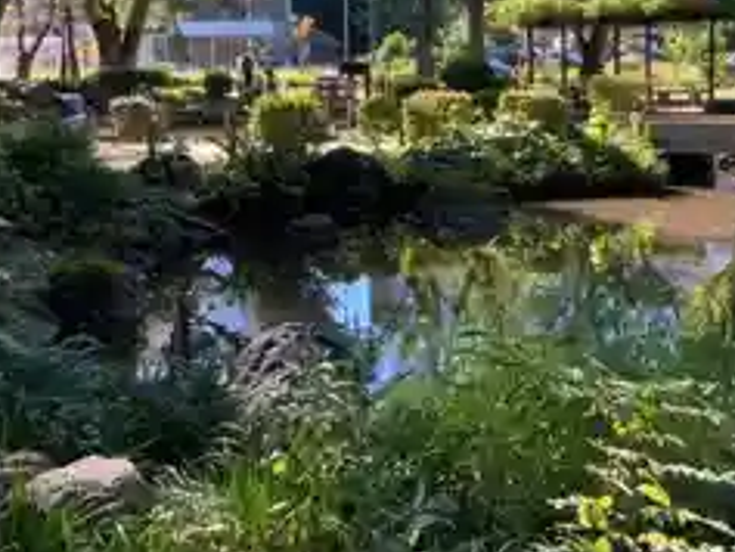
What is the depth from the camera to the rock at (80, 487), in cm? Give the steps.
Edge pixels: (25, 485), (149, 485)
Real size across the line of sight: about 32.9 cm
Size in pixels = 149 - 25 = 124 px
Focal length: about 1530 px
Distance from the camera = focal length * real size / size in pixels = 1530 * 32.9 / 124 = 405.9 cm
